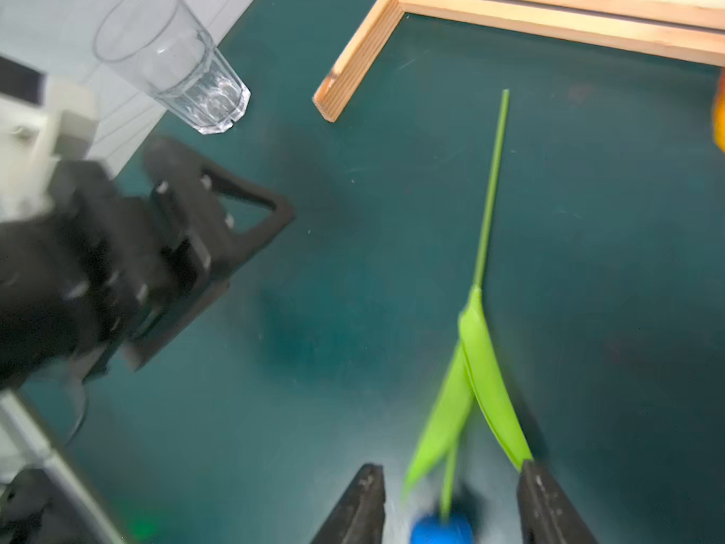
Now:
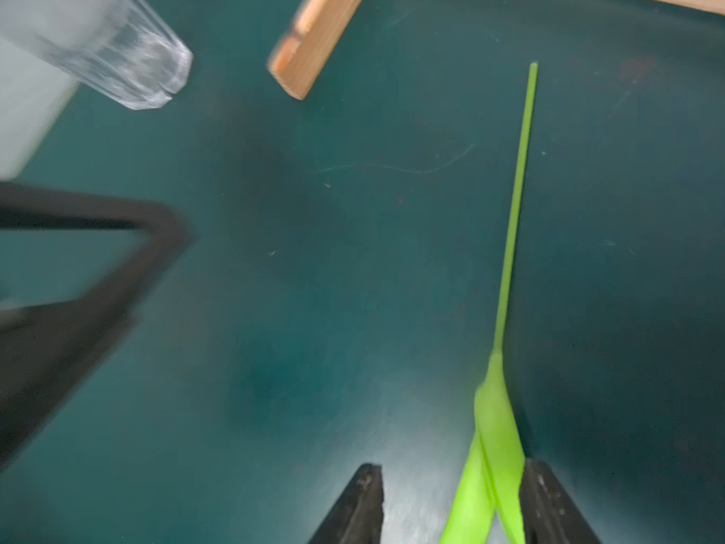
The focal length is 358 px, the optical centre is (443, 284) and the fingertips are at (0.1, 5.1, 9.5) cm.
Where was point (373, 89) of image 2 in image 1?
[388, 112]
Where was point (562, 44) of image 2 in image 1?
[527, 77]
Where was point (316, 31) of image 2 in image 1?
[346, 72]
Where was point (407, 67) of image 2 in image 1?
[413, 96]
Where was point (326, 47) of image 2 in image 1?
[353, 83]
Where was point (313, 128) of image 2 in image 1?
[341, 143]
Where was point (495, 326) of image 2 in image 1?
[475, 270]
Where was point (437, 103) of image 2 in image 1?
[435, 121]
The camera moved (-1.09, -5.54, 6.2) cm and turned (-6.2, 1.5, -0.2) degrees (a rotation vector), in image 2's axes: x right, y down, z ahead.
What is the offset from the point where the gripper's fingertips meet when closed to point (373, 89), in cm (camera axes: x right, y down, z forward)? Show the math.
In image 1: (388, 112)
Lens distortion: small, but non-square pixels can throw off triangulation
Estimated depth ≈ 24.4 cm
Right of the camera ≈ -4.8 cm
Down from the camera ≈ -12.4 cm
Offset = (right, down, depth) - fingertips = (-4.8, -12.4, 24.4) - (0.1, 5.1, 9.5) = (-4.9, -17.5, 14.9) cm
Is that point where the fingertips would close? no
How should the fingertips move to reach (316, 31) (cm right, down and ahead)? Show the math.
In image 1: (346, 72)
Lens distortion: small, but non-square pixels can throw off triangulation
Estimated depth ≈ 23.3 cm
Right of the camera ≈ -8.4 cm
Down from the camera ≈ -15.3 cm
Offset = (right, down, depth) - fingertips = (-8.4, -15.3, 23.3) - (0.1, 5.1, 9.5) = (-8.5, -20.4, 13.8) cm
Is that point where the fingertips would close? no
